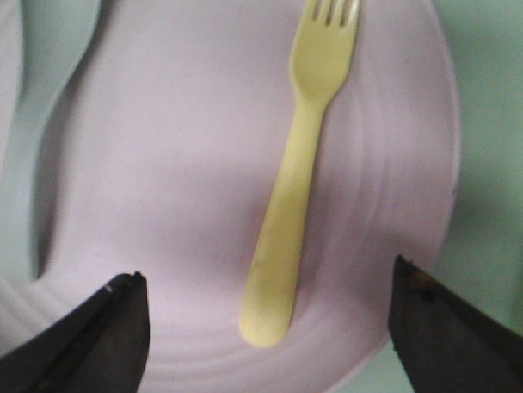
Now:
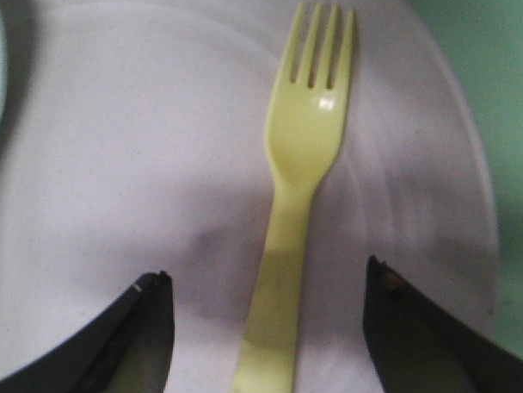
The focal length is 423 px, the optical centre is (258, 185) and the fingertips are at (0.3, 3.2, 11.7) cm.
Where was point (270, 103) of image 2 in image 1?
[296, 36]
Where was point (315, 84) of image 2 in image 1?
[331, 22]
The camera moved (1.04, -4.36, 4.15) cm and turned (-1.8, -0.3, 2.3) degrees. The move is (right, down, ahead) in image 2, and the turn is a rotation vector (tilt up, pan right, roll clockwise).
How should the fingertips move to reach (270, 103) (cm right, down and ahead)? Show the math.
In image 1: (296, 36)
Lens distortion: small
Without the rotation = (296, 36) rotated by (1.8, 0.3, -2.3) degrees = (292, 19)
Disparity in y = 19 − 103 = -84 px
Pixels from centre = 19 − 185 = -166 px
Depth = (focal length × move down − pixels from centre × move ahead) ÷ disparity = (423 × (-4.36) − (-166) × 4.15) ÷ (-84) = (-1844.28 − (-688.9)) ÷ (-84) = -1155.38 ÷ (-84) = 13.8 cm
Right of the camera = (x − centre x) × depth ÷ focal length = (270 − 258) × 13.8 ÷ 423 = 0.4 cm
Down from the camera = (y − centre y) × depth ÷ focal length = (103 − 185) × 13.8 ÷ 423 = -2.7 cm
From the fingertips = (right, down, depth) − fingertips = (0.4, -2.7, 13.8) − (0.3, 3.2, 11.7) = (0.1, -5.9, 2.1) cm
Would closing now pinch that exact spot? no
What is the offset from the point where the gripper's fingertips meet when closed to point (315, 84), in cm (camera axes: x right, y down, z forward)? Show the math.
In image 1: (331, 22)
Lens distortion: small
Without the rotation = (331, 22) rotated by (1.8, 0.3, -2.3) degrees = (327, 3)
Disparity in y = 3 − 84 = -81 px
Pixels from centre = 3 − 185 = -182 px
Depth = (focal length × move down − pixels from centre × move ahead) ÷ disparity = (423 × (-4.36) − (-182) × 4.15) ÷ (-81) = (-1844.28 − (-755.3)) ÷ (-81) = -1088.98 ÷ (-81) = 13.4 cm
Right of the camera = (x − centre x) × depth ÷ focal length = (315 − 258) × 13.4 ÷ 423 = 1.8 cm
Down from the camera = (y − centre y) × depth ÷ focal length = (84 − 185) × 13.4 ÷ 423 = -3.2 cm
From the fingertips = (right, down, depth) − fingertips = (1.8, -3.2, 13.4) − (0.3, 3.2, 11.7) = (1.5, -6.4, 1.7) cm
Would closing now pinch that exact spot? no
